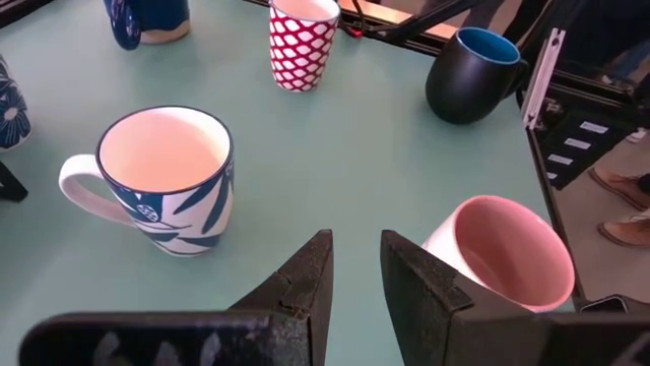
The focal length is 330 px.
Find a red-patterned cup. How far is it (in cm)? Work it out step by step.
Pixel: (303, 41)
Edges: (270, 46), (331, 46)
Size in pixels = 331 - 270 = 61 px
Physical size ≈ 7.6 cm
Distance = focal length × physical size / size in pixels = 330 × 7.6 / 61 = 41.1 cm
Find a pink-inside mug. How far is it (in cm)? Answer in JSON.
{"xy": [508, 253], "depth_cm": 29.6}
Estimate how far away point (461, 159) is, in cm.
42.9
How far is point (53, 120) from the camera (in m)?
0.343
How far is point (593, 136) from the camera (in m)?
0.611
